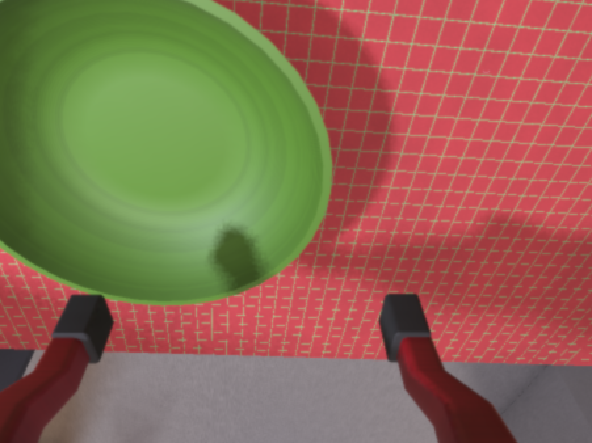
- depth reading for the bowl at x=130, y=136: 6.2 inches.
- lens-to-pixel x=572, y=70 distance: 6.1 inches.
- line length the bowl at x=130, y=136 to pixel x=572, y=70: 6.5 inches.
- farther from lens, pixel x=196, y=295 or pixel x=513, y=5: Pixel x=196, y=295.
